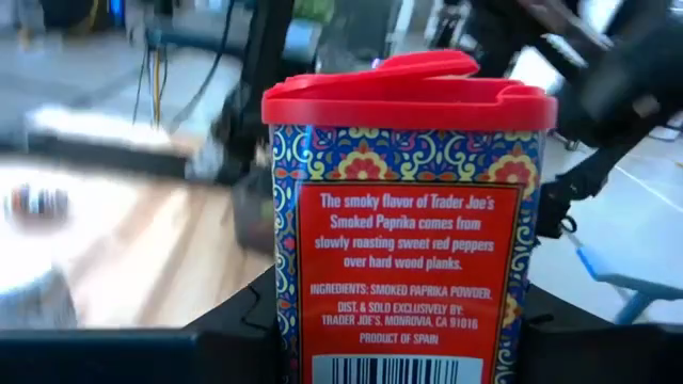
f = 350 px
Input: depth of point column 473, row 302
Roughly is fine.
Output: 5 cm.
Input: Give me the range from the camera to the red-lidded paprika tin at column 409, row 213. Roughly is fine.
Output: 5 cm.
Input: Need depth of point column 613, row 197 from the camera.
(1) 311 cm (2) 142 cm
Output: 1
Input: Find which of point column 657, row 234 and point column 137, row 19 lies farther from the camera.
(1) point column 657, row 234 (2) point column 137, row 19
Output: 2
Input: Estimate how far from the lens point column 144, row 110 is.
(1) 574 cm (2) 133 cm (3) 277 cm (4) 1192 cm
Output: 3
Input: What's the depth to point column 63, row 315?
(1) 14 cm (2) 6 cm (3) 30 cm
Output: 3
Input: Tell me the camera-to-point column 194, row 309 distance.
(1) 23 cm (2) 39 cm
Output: 2
